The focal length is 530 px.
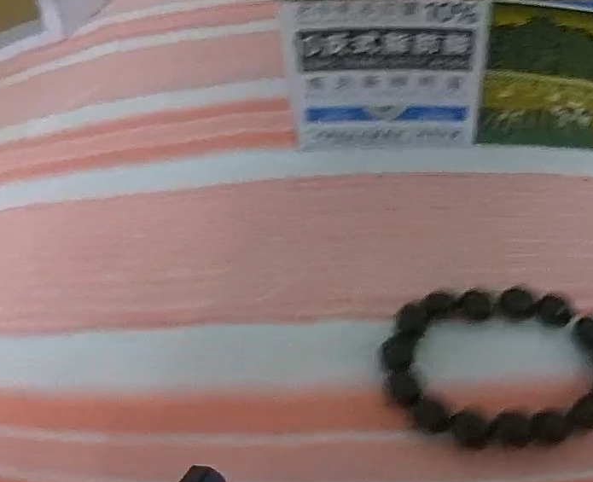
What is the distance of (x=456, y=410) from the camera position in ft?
0.492

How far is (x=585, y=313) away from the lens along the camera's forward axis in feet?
0.548

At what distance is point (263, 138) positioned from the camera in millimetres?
272

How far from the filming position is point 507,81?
0.214 metres

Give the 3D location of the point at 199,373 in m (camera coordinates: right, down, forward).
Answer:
(-0.035, 0.044, 0.177)

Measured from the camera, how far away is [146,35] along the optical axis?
423 mm

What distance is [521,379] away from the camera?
0.504ft

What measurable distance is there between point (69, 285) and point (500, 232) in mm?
186

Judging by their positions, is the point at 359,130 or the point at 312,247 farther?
the point at 359,130

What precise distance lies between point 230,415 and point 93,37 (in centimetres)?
42.2

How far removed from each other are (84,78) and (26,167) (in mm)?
110

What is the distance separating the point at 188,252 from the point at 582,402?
162 millimetres

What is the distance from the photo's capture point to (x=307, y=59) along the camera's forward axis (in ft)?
0.732

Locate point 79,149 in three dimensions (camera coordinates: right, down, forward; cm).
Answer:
(-13.5, -5.9, 30.3)

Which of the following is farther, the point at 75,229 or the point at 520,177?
the point at 75,229

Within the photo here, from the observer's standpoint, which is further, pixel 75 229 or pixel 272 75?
pixel 272 75

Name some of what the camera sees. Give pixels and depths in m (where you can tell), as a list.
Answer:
- dark bead bracelet [503,369]
- open printed cardboard box [549,43]: 0.196 m

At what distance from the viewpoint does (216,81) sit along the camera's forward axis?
330 millimetres
